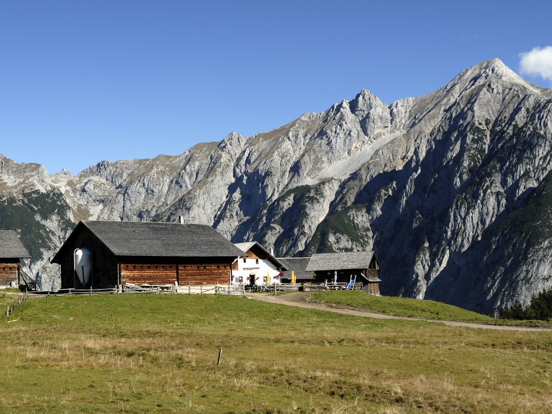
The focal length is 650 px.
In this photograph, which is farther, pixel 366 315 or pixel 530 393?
pixel 366 315

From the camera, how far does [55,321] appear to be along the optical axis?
50174mm

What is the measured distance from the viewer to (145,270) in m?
75.4

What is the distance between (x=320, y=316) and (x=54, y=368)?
32.0 m

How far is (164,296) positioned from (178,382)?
38682mm

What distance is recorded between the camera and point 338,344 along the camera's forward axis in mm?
41765

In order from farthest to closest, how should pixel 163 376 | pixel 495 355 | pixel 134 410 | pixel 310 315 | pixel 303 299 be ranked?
pixel 303 299, pixel 310 315, pixel 495 355, pixel 163 376, pixel 134 410

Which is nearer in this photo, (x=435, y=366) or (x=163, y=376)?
(x=163, y=376)

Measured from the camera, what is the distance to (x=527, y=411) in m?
24.2

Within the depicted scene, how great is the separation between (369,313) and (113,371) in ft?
127

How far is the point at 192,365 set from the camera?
1232 inches

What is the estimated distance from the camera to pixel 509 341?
45.3 meters

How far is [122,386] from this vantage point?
2586 cm

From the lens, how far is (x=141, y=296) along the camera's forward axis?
2517 inches

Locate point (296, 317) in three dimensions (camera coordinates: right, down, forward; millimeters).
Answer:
(1756, 9763, 58110)

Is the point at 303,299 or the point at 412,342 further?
the point at 303,299

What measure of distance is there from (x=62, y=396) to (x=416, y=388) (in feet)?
46.5

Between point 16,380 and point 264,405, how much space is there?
1046cm

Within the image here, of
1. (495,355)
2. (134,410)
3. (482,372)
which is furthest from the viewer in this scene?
(495,355)

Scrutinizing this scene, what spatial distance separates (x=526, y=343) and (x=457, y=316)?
82.8 ft

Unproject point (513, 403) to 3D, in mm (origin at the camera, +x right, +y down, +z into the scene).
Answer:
(9019, 7486, 25806)

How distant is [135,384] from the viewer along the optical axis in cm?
2648

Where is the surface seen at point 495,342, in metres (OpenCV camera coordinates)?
(14.65, 9.04, 44.97)
